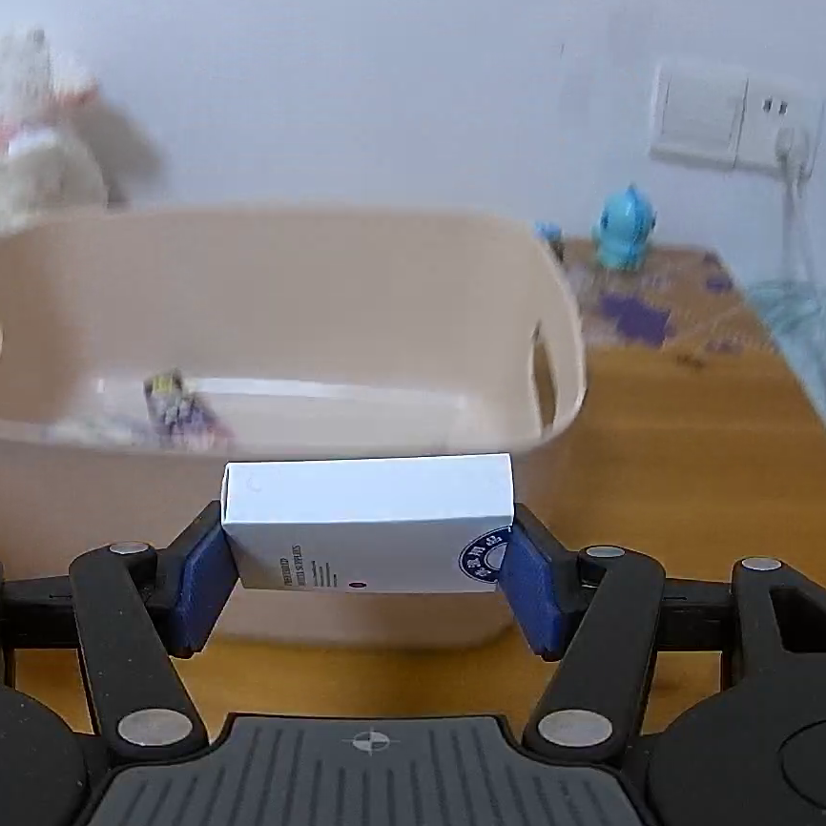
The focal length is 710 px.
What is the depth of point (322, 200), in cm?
65.8
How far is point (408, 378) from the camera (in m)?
0.414
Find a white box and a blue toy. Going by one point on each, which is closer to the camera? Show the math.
White box: at (425, 522), depth ≈ 12.2 cm
Blue toy: at (627, 220), depth ≈ 56.4 cm
Compare the depths: 12.2 < 56.4
Closer: white box
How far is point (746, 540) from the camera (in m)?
0.320
